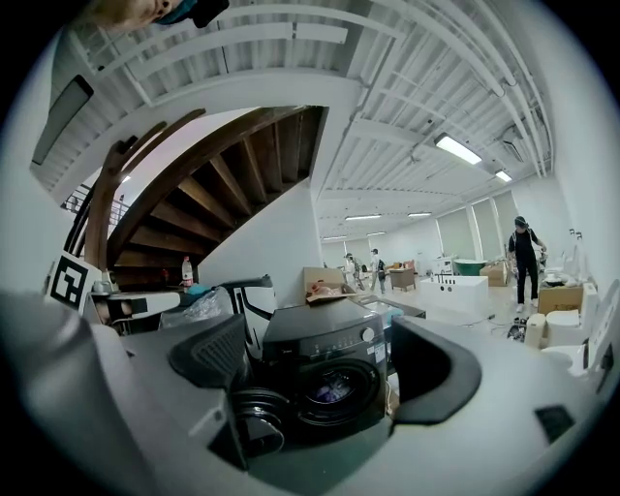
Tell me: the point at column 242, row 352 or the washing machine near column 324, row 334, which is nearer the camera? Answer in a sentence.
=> Checking the point at column 242, row 352 against the washing machine near column 324, row 334, the one with less depth is the point at column 242, row 352.
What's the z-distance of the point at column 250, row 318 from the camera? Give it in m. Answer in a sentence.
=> Along the camera's viewing axis, the point at column 250, row 318 is 1.296 metres out.
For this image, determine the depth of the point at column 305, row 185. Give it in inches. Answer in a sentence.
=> The depth of the point at column 305, row 185 is 85.6 inches.
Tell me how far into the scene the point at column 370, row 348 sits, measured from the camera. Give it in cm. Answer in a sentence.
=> The estimated depth of the point at column 370, row 348 from the camera is 61.2 centimetres.
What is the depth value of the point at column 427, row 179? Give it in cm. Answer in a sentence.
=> The camera is separated from the point at column 427, row 179 by 262.6 centimetres.
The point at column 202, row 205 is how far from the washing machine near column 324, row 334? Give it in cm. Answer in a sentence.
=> The distance separating the washing machine near column 324, row 334 and the point at column 202, row 205 is roughly 130.1 centimetres.
